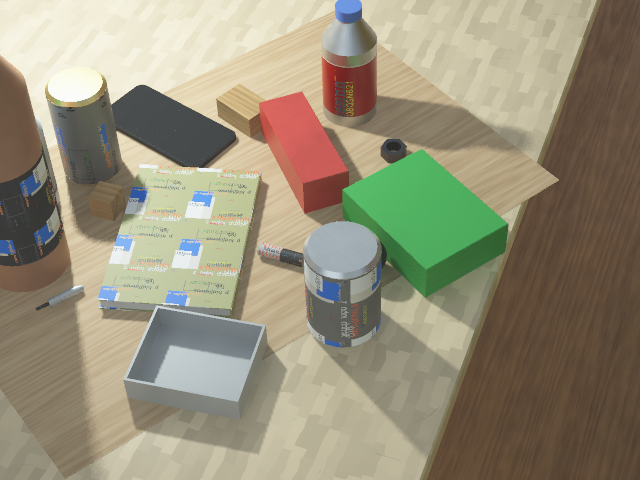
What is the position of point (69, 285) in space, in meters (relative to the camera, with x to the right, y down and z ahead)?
(-0.260, 0.047, 1.274)

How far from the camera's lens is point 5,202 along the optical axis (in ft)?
3.858

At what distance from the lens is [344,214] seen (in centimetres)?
132.2

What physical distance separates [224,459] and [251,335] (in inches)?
5.41

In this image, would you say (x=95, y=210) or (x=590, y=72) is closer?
(x=95, y=210)

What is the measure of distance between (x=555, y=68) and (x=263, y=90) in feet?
1.172

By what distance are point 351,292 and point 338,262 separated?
3.1cm

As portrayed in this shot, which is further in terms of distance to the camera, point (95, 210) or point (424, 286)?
point (95, 210)

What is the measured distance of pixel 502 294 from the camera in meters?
2.079

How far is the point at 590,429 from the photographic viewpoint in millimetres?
1886

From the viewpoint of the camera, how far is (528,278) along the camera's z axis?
2102 millimetres

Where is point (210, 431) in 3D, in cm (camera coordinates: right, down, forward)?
(-10.2, 17.9, 114.4)

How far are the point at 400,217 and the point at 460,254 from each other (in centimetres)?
7.6

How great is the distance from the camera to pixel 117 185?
1.335 metres

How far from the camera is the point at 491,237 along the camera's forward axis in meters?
1.253

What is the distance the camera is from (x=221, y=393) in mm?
1169

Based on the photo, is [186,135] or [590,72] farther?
[590,72]
